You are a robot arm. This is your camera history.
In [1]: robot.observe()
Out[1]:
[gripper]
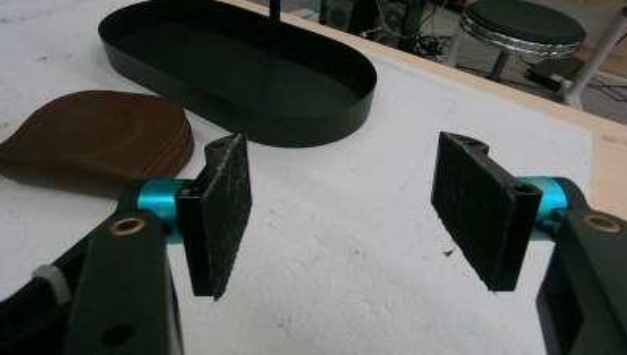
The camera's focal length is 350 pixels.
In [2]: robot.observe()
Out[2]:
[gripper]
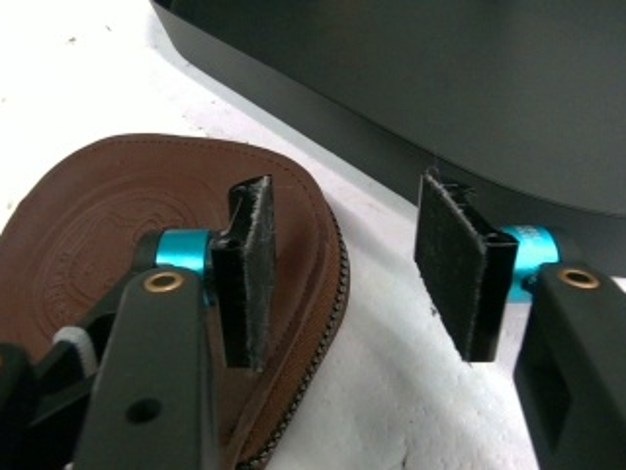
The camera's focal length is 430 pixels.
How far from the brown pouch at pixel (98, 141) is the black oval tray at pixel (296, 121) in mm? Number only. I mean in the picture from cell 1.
132
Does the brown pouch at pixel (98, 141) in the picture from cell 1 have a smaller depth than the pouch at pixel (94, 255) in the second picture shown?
no
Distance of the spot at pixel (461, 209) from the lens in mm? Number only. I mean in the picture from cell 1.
96
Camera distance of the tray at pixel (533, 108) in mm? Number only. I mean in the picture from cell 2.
150
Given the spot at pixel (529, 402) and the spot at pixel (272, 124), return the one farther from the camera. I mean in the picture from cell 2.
spot at pixel (272, 124)
